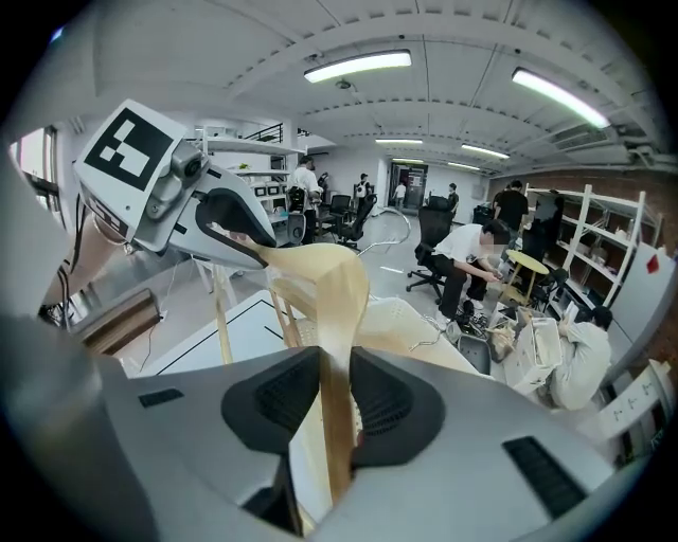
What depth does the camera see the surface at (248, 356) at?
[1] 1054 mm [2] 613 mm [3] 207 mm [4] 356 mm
4

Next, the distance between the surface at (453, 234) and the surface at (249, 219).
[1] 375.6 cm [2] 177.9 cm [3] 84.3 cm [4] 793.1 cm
2

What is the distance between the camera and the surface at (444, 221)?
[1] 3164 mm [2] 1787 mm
2

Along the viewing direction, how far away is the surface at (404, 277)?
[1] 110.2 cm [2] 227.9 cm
2

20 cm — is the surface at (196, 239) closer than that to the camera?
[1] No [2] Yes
2

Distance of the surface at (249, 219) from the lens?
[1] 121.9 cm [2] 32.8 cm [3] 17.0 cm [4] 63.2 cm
3

